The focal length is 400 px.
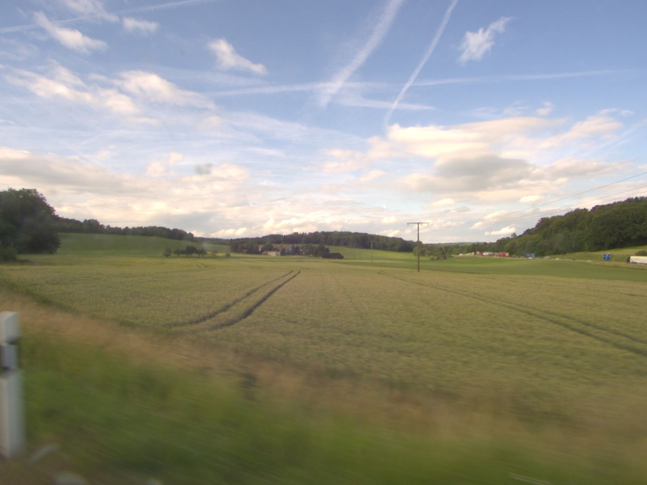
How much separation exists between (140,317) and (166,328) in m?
3.31

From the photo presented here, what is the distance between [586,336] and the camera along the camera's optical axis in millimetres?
22286

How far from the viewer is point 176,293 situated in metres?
32.4

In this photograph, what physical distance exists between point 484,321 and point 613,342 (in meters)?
6.18

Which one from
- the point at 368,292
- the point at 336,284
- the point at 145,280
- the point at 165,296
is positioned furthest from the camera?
the point at 336,284

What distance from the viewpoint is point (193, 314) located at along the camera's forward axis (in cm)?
2338

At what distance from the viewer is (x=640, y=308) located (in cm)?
3444

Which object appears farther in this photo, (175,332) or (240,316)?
(240,316)

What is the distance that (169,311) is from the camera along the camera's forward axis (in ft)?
79.6

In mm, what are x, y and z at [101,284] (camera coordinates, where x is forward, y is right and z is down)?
(35814, -20530, 3752)

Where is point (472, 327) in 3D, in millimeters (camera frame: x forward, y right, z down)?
(23145, 8373, 4627)

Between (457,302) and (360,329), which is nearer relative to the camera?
(360,329)

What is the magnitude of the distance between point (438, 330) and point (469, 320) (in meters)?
3.89

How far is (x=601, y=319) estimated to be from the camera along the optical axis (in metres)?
27.1

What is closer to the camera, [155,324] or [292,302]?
[155,324]

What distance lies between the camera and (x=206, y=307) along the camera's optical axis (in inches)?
1025

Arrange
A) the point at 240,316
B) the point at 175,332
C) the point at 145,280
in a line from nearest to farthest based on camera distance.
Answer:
the point at 175,332, the point at 240,316, the point at 145,280

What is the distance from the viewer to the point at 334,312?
2609 cm

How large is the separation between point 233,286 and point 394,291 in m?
16.9

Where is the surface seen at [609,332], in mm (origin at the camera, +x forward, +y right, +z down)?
(23103, 15759, 4792)

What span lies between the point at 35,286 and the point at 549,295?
49.6m

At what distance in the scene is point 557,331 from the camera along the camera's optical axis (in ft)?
75.2

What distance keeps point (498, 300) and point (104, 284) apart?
118 feet
